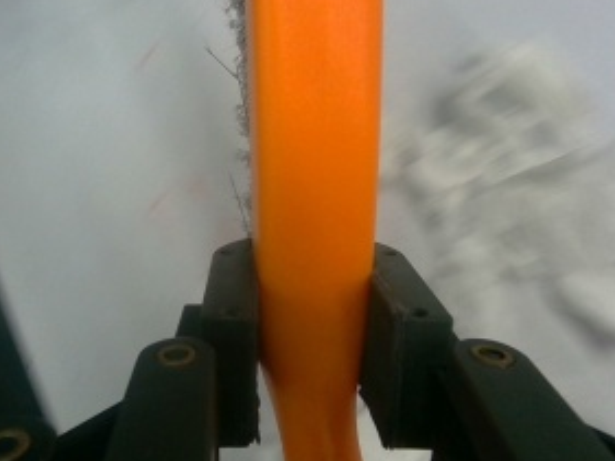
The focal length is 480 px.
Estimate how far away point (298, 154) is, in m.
0.08
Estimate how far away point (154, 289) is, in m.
0.22
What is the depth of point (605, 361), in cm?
18.1
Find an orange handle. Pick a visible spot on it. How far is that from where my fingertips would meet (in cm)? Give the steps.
Where the fingertips would meet: at (299, 280), depth: about 11.2 cm
Orange handle: at (311, 29), depth: about 7.7 cm
Ahead = object depth - fingertip depth = 7.7 - 11.2 = -3.5 cm
Right of the fingertips: about -0.1 cm
Down from the fingertips: about -4.3 cm
Straight-line distance = sqrt(ahead^2 + right^2 + down^2) = sqrt((-3.5)^2 + (-0.1)^2 + (-4.3)^2) = 5.5 cm
